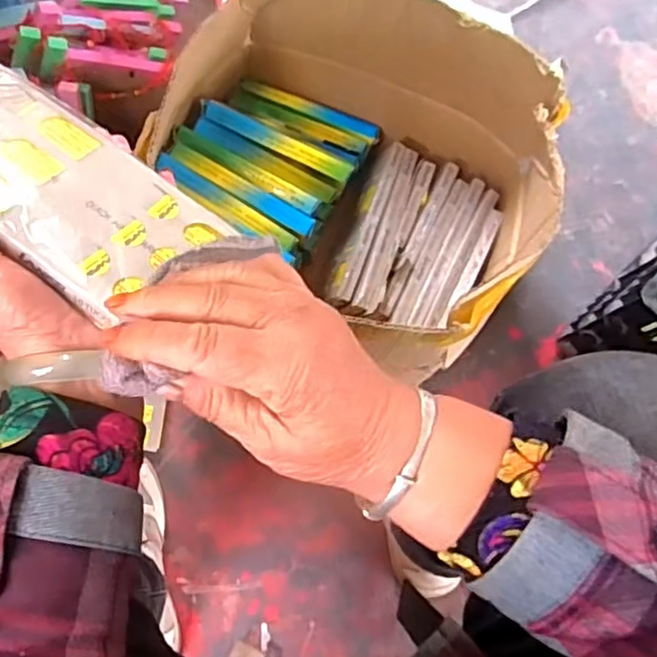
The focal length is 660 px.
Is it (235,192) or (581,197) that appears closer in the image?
(235,192)

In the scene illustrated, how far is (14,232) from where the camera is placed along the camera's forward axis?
311mm

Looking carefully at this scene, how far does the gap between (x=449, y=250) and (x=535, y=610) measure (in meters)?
0.549

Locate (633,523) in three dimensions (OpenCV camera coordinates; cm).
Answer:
(11.7, 7.7, 28.5)

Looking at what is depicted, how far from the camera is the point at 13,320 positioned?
295 millimetres

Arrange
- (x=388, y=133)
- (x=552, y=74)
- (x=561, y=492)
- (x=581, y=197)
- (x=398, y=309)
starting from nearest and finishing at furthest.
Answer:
(x=561, y=492) < (x=552, y=74) < (x=398, y=309) < (x=388, y=133) < (x=581, y=197)

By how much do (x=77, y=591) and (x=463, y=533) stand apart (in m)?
0.167

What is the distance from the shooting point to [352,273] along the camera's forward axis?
777mm

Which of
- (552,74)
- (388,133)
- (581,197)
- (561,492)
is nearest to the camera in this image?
(561,492)

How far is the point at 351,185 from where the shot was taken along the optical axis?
889 millimetres

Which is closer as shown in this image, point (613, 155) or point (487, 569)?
point (487, 569)

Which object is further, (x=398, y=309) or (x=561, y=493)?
(x=398, y=309)

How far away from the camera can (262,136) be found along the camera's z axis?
2.509ft

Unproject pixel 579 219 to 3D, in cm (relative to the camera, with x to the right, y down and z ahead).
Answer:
(32.1, -14.4, 94.2)

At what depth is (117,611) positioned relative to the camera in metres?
0.295

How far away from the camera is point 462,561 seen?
0.300 m

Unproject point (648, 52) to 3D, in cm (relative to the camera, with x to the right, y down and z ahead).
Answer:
(44.6, -39.6, 104.0)

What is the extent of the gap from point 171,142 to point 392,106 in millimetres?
277

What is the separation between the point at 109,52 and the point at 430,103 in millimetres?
371

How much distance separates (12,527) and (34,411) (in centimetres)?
5.1

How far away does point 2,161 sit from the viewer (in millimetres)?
329

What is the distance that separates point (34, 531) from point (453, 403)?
19.6 centimetres

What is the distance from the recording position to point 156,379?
0.861ft
